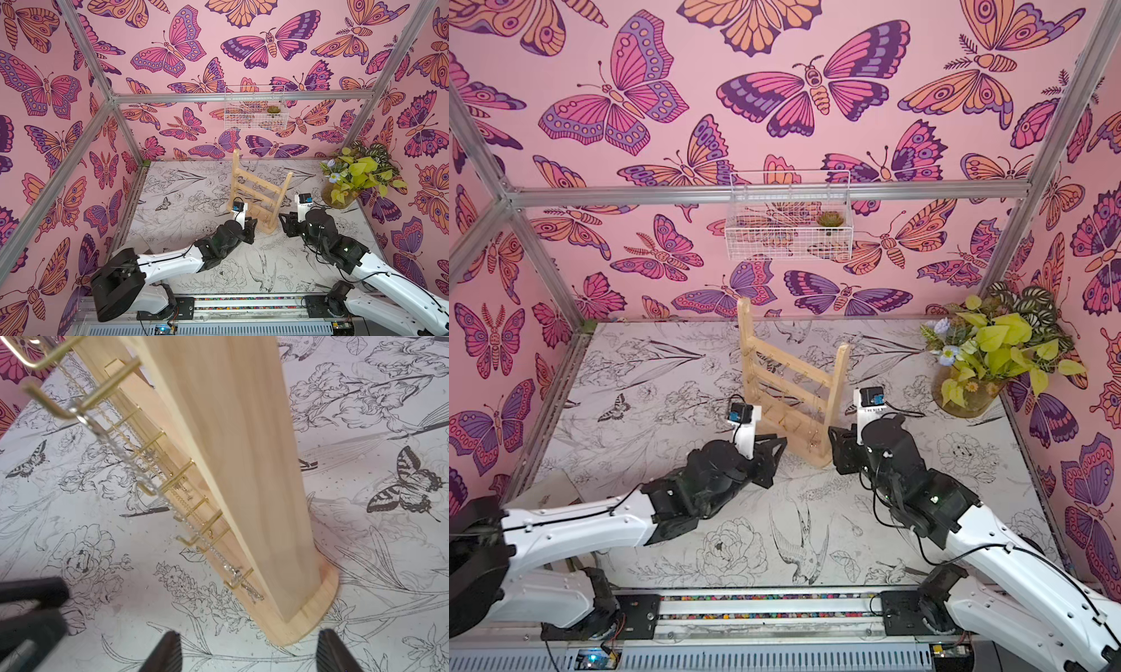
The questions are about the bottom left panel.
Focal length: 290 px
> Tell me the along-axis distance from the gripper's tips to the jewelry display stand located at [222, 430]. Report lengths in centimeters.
4.7 cm
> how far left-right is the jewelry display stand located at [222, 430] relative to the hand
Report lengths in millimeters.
Left by 11 mm
